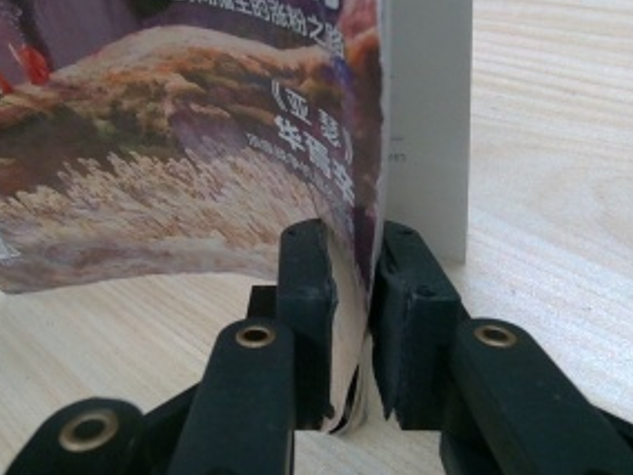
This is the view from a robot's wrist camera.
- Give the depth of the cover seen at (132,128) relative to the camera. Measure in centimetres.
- Roughly 10.1 cm.
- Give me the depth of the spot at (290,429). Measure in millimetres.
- Roughly 56 mm.
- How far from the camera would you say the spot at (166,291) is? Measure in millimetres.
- Roughly 181 mm.
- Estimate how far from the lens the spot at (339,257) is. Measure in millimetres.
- Roughly 88 mm.
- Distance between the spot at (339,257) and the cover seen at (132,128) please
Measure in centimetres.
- Roughly 5.2 cm.
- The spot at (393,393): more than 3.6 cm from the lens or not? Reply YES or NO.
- YES.
